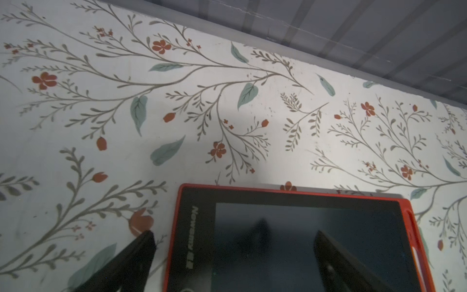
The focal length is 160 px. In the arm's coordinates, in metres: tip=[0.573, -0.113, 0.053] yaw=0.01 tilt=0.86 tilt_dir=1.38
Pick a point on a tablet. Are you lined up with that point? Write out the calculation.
Tablet: pixel (250, 237)
Where the gripper would land if it went straight down: (225, 232)
Error right in the image ≈ 0.020 m
Error up in the image ≈ -0.003 m
Image right, in the arm's axes = (cos(yaw), sin(yaw)) = (cos(0.01), sin(0.01)) = (1.000, 0.010)
Image up, in the arm's axes = (-sin(yaw), cos(yaw)) = (-0.010, 1.000)
Move = error right * image right + error up * image up = 0.020 * (1.000, 0.010) + (-0.003) * (-0.010, 1.000) = (0.020, -0.003) m
Goal = tip + move = (0.573, -0.113) + (0.020, -0.003) = (0.593, -0.116) m
Length of the move = sqrt(0.020^2 + (-0.003)^2) = 0.02022 m
Lined up (within 0.02 m)? 0.02022 >= 0.02, so no
